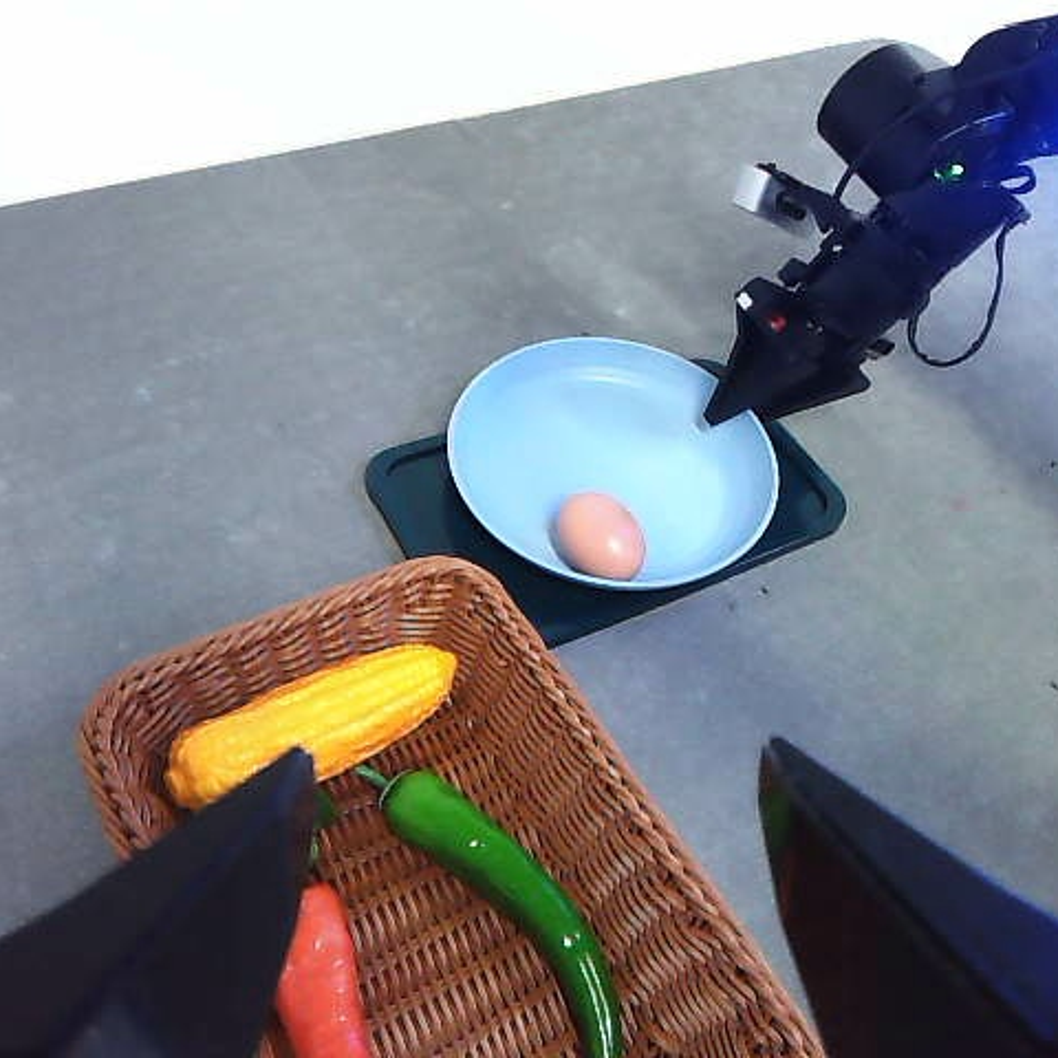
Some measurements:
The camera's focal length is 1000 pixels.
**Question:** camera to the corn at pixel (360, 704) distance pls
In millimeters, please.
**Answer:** ~450 millimeters

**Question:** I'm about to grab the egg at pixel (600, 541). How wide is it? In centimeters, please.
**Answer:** ~5.1 centimeters

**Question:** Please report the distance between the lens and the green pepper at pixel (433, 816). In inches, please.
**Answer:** ~17.0 inches

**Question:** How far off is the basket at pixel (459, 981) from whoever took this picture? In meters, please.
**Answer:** ~0.422 meters

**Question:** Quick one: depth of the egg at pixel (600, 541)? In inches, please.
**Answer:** ~21.6 inches

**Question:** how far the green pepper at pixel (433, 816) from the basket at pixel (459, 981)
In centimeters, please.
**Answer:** ~6.8 centimeters

